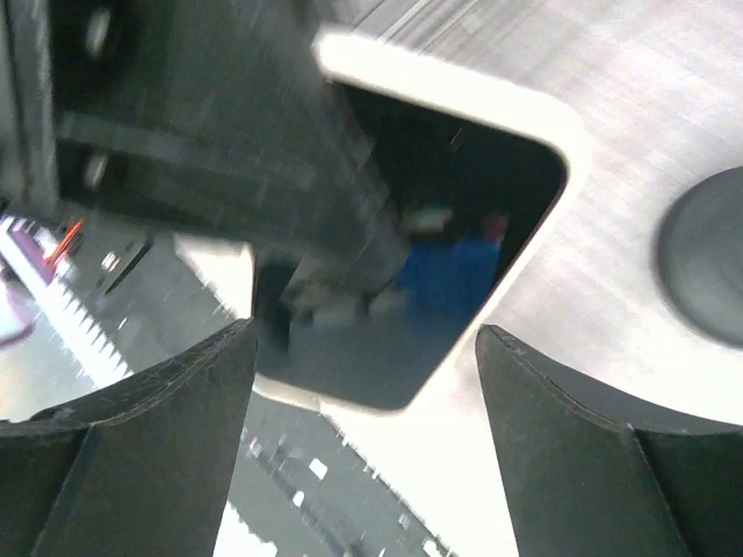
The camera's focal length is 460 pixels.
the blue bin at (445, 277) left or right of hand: right
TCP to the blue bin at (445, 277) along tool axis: 0.6 cm
